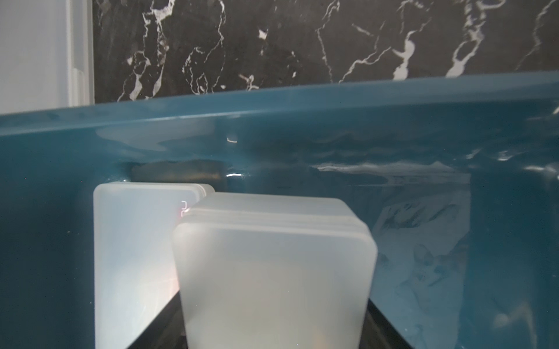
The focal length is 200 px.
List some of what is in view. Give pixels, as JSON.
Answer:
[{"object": "frosted case", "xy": [272, 272]}]

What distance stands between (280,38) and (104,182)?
141 mm

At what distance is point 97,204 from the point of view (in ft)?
0.371

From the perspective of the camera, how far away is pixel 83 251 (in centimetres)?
11.9

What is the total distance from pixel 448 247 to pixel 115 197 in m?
0.207

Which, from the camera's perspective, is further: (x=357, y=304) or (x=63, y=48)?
(x=63, y=48)

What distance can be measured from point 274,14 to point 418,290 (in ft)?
0.650

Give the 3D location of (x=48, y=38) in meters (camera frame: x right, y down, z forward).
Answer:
(-0.161, -0.094, 0.142)

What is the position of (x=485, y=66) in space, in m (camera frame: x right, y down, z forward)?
(0.139, -0.066, 0.126)

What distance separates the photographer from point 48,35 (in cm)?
14.2

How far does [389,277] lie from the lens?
0.130m

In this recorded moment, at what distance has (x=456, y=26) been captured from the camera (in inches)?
4.98

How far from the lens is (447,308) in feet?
0.425

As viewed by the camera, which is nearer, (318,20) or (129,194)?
(129,194)

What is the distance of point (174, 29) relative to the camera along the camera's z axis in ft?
0.449

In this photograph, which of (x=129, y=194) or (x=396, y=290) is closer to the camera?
(x=129, y=194)

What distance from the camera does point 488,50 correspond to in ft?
0.413

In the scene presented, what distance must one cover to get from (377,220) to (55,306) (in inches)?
7.90
